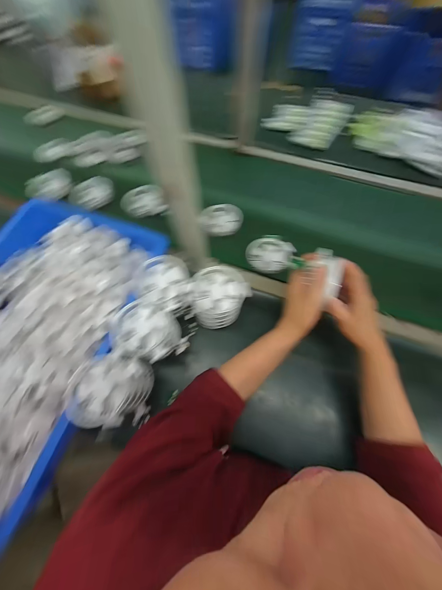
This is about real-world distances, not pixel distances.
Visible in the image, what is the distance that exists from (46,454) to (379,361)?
1.825 feet

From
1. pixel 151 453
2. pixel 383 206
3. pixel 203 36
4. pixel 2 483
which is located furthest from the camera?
pixel 203 36

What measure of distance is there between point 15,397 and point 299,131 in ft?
3.244

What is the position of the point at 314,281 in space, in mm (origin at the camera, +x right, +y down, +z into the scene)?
(146, -22, 340)

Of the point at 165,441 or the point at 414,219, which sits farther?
the point at 414,219

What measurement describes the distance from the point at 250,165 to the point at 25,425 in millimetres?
811

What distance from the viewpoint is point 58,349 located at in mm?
401

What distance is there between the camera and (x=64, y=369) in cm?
38.7

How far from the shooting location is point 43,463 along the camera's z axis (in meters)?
0.350

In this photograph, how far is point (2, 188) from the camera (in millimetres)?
1392

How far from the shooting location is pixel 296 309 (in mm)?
358

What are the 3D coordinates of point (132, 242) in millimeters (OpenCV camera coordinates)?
(-216, -129, 535)

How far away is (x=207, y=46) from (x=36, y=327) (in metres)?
2.314

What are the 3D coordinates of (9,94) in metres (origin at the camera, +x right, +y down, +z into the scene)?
(-1.315, -1.247, 1.356)

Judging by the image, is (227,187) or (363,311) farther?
(227,187)

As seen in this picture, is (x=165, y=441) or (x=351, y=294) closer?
(x=165, y=441)

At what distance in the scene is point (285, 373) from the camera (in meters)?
0.461

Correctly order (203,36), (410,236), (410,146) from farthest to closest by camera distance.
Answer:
(203,36), (410,236), (410,146)

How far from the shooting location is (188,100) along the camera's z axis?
1.005 metres

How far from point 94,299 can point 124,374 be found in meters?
0.174

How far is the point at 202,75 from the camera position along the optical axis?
3.197 feet

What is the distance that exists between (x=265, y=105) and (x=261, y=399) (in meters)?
1.023

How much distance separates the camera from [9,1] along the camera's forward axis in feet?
3.520
